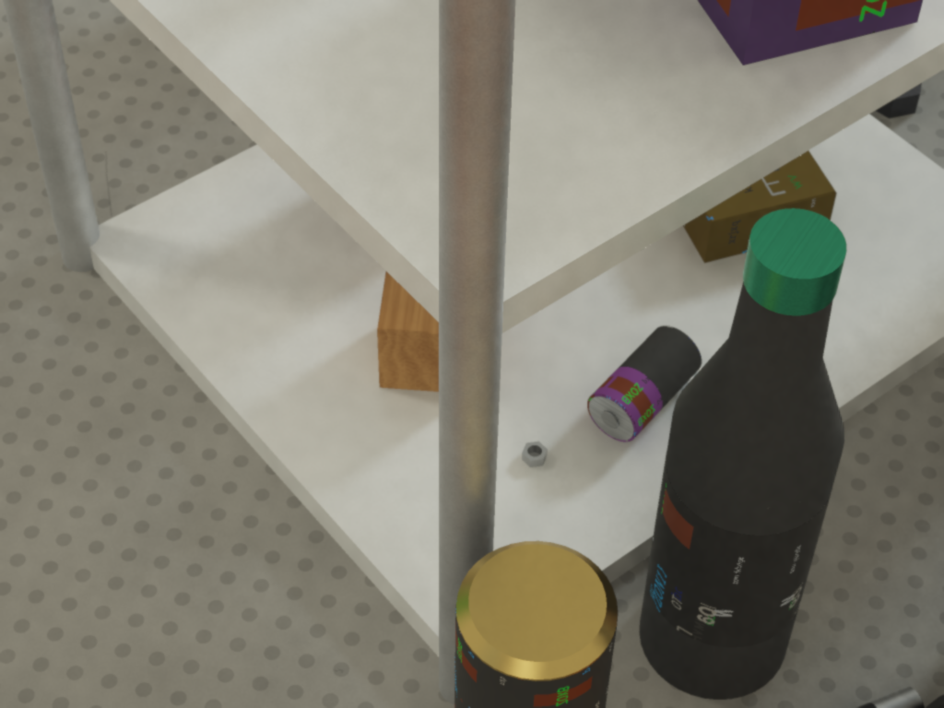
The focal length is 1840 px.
**how far is the nut @ [534, 449] from the bottle @ [749, 472] in real life
Answer in cm. Just the number.**
17.9

**how far is pixel [897, 695] from the battery @ [644, 383] in real life
Answer in cm. Just the number.**
16.4

**how far is pixel [680, 142] from pixel [378, 234] in real life
Answer in cm. Just the number.**
10.8

**how far is pixel [50, 30] from pixel [224, 128] in real life
Answer in cm. Just the number.**
17.9

**how far is pixel [619, 100] from pixel [348, 283] in real life
Answer in cm. Just the number.**
25.1

**How far is the battery @ [644, 383] from where the picture was taken in cm? Just the number.**
77.8

